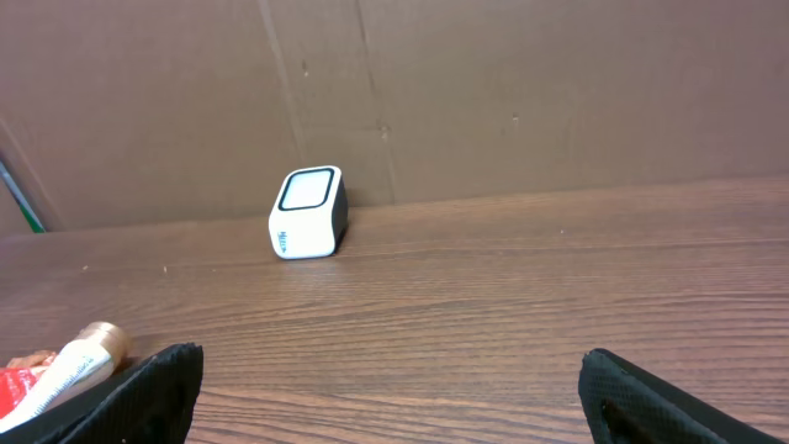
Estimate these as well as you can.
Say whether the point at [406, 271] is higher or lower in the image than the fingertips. higher
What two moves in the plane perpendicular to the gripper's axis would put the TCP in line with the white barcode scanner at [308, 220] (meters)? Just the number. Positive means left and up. [0.109, -0.144]
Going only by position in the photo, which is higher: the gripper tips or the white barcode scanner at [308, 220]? the white barcode scanner at [308, 220]
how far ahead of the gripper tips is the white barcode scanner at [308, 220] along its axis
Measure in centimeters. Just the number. 39.8
